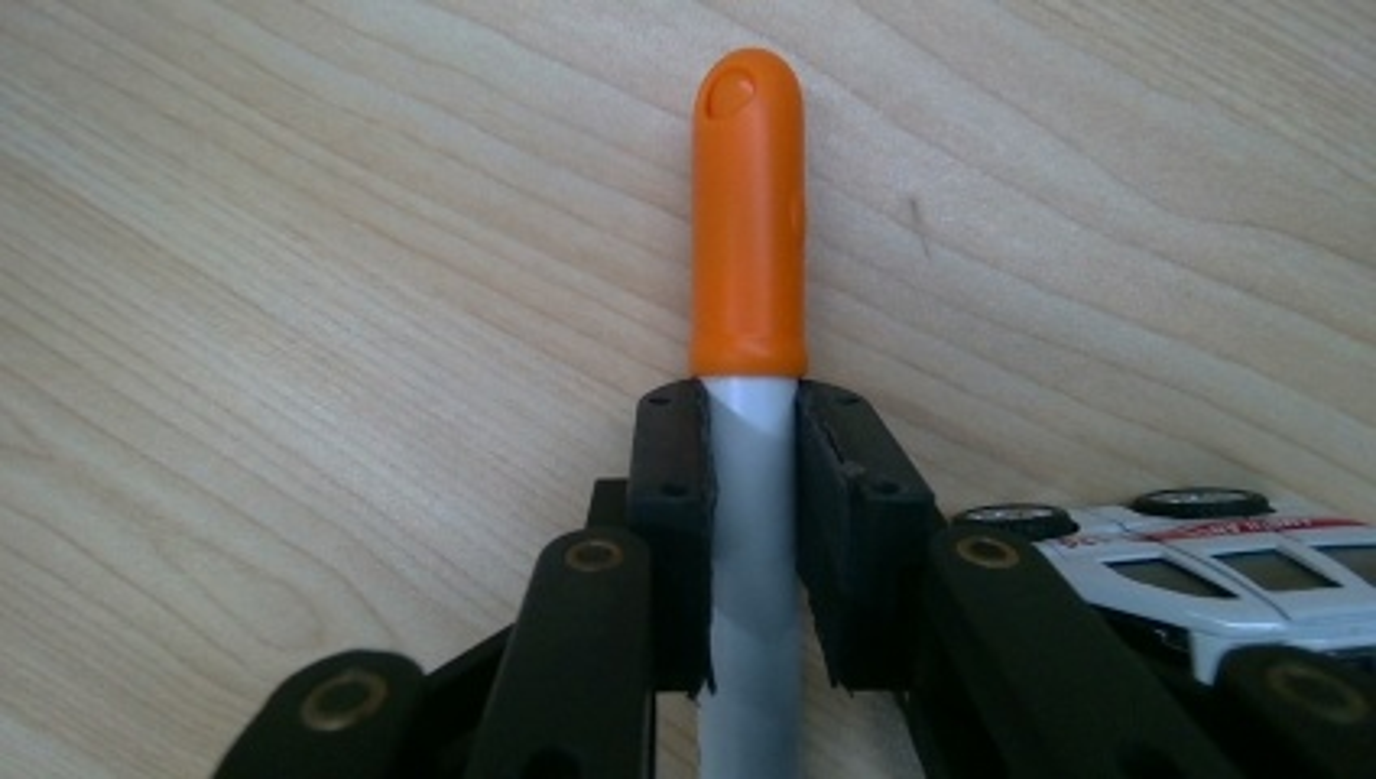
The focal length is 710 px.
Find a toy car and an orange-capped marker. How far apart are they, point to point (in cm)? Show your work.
Toy car: at (1199, 563), depth: about 7.1 cm
Orange-capped marker: at (748, 228), depth: about 8.4 cm
Offset across the image: about 5.8 cm
Depth offset = 8.4 - 7.1 = 1.3 cm
Total distance = sqrt(offset across the image^2 + depth offset^2) = sqrt(5.8^2 + 1.3^2) = 5.9 cm
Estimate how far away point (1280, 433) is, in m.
0.11
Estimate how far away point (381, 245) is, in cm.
11.2
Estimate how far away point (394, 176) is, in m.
0.11
